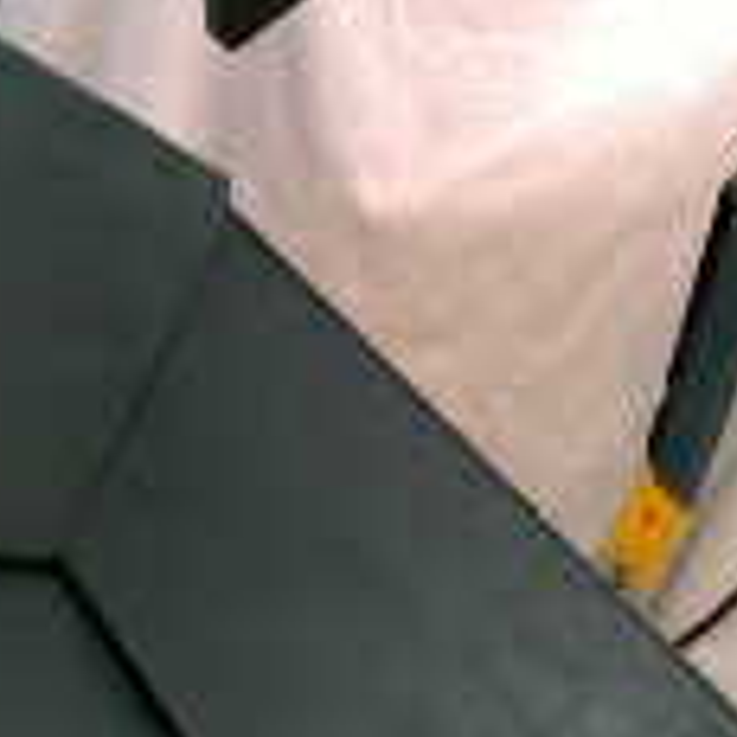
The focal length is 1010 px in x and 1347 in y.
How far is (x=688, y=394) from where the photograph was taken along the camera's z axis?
0.404 ft

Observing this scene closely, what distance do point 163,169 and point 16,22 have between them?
1.415 ft

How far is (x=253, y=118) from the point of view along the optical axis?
0.786 m

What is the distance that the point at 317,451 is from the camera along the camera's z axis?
1.841 feet

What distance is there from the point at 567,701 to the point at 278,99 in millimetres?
434

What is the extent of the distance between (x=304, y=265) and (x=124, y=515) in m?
0.233

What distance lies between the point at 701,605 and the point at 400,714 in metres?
0.214

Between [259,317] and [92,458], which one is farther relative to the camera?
[259,317]

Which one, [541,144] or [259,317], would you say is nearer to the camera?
[259,317]

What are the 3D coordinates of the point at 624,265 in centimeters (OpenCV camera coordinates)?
(16.0, -4.8, 62.2)

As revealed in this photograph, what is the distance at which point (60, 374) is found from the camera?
0.538 meters

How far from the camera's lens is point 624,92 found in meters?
0.640

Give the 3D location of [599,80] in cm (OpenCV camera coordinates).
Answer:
(15.0, -14.1, 65.2)

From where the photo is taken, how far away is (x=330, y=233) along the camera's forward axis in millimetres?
719

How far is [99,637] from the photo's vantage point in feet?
1.669

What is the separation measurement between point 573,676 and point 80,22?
673 mm

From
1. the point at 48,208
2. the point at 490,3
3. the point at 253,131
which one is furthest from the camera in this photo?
the point at 253,131

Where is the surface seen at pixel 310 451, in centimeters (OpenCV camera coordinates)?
(-3.2, 3.5, 56.1)

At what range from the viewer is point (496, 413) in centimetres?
65.3

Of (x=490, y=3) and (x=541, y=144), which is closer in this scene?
(x=541, y=144)

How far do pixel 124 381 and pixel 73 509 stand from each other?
0.226 ft

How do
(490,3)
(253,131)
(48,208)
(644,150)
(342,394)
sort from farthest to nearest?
1. (253,131)
2. (490,3)
3. (644,150)
4. (342,394)
5. (48,208)

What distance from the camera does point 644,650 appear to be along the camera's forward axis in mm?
493
